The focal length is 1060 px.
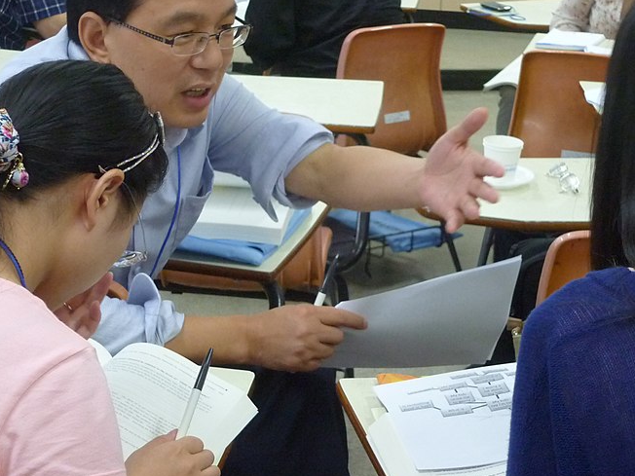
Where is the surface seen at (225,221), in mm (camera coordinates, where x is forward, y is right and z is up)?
(2350, -203, 37)

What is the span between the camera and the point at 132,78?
70.5 inches

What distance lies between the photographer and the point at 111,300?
167cm

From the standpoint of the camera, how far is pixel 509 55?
24.1 feet

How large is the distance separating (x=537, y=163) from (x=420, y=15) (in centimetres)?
559

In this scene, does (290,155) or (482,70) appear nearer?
(290,155)

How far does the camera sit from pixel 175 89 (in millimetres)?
1808

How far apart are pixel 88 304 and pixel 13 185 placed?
14.4 inches

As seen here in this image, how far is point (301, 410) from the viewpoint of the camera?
1787mm

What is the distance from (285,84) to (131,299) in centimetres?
157

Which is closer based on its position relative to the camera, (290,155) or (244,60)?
(290,155)

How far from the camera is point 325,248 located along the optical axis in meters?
2.65

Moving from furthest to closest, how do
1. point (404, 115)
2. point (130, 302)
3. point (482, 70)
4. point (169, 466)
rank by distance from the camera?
point (482, 70), point (404, 115), point (130, 302), point (169, 466)

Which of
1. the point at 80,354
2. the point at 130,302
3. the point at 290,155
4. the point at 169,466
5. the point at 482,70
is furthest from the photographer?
the point at 482,70

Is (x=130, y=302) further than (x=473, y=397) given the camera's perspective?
Yes

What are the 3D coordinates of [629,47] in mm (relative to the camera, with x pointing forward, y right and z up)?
(899, 268, 164)

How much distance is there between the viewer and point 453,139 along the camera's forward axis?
171 centimetres

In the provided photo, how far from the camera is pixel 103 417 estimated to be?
3.45 ft

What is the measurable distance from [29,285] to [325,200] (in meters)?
0.97

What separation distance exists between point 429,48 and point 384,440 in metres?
2.42

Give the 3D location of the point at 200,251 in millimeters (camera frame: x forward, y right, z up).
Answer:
(2280, -251, -29)

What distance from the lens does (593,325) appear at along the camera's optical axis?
33.0 inches

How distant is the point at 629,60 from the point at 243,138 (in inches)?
48.6
